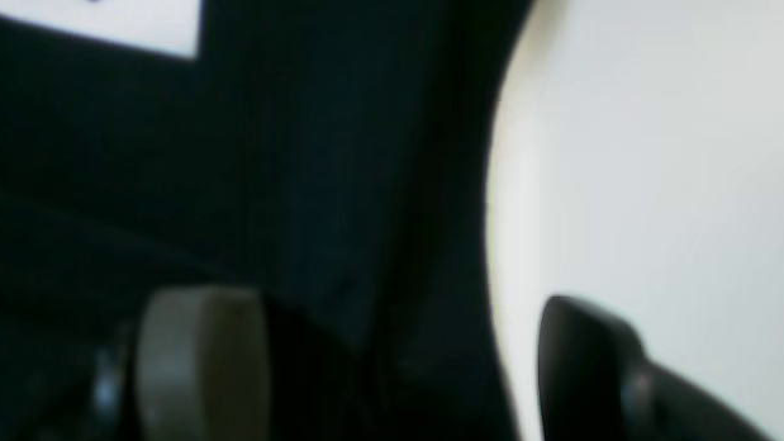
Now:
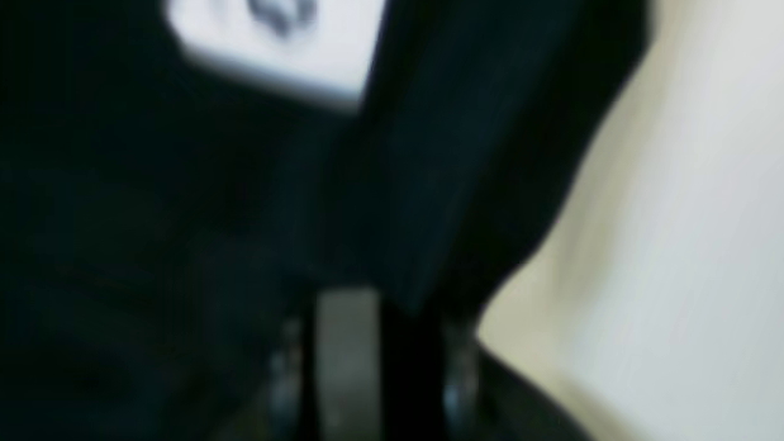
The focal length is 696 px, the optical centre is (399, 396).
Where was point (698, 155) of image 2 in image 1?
[726, 164]
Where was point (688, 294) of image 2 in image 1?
[713, 333]
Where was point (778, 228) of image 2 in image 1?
out of view
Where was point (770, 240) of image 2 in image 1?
out of view
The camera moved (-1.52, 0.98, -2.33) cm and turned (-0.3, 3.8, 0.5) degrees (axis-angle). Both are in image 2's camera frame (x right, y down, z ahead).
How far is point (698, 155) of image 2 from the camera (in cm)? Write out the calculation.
In image 1: (726, 164)
Lens distortion: small
With the camera's turn undone = (726, 164) rotated by (0.3, -3.8, -0.5) degrees = (670, 164)
Shift in x = 670 − 698 = -28 px
Pixels from centre = 670 − 399 = 271 px
Depth = (focal length × move right − pixels from centre × move ahead) / shift = (696 × (-1.52) − 271 × (-2.33)) / (-28) = (-1057.92 − (-631.43)) / (-28) = -426.49 / (-28) = 15.2 cm
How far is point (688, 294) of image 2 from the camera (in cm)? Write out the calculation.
In image 1: (713, 333)
Lens distortion: small
With the camera's turn undone = (713, 333) rotated by (0.3, -3.8, -0.5) degrees = (659, 329)
Shift in y = 329 − 294 = 35 px
Pixels from centre = 329 − 396 = -67 px
Depth = (focal length × move down − pixels from centre × move ahead) / shift = (696 × 0.98 − (-67) × (-2.33)) / 35 = (682.08 − 156.11) / 35 = 525.97 / 35 = 15.0 cm
